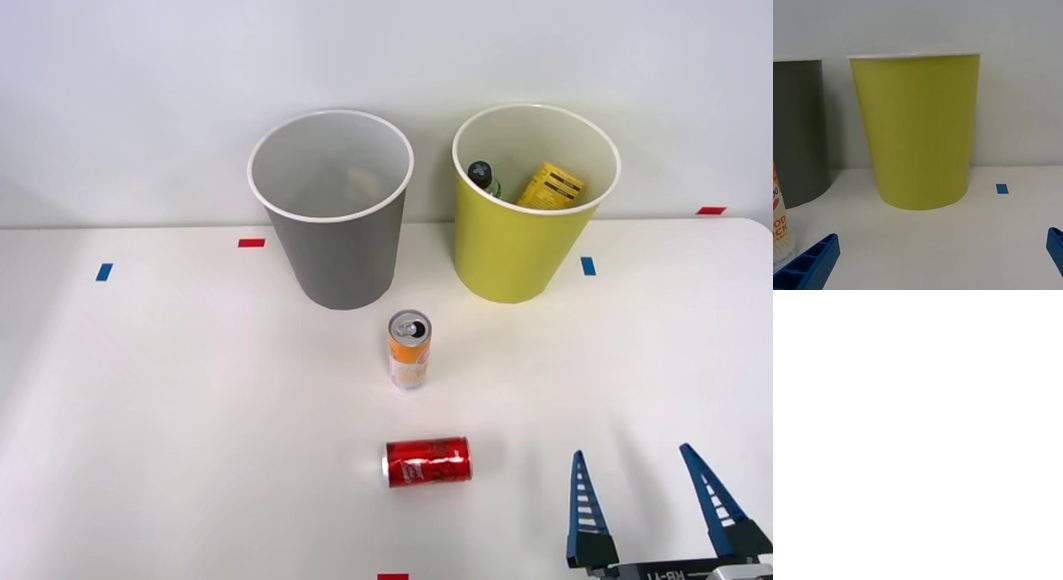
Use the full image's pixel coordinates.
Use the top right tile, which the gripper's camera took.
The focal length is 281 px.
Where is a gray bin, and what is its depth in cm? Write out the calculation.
Location: (798, 131)
Endpoints: (793, 62), (804, 202)
Span in pixels = sqrt((804 - 793)^2 + (202 - 62)^2) = 140 px
Actual span ≈ 22.7 cm
Distance from the camera = focal length * actual span / span in pixels = 281 * 22.7 / 140 = 45.6 cm
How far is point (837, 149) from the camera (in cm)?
60.2
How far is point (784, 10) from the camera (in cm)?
49.7
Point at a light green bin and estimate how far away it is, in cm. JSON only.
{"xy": [918, 131], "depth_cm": 38.7}
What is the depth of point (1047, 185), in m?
0.508
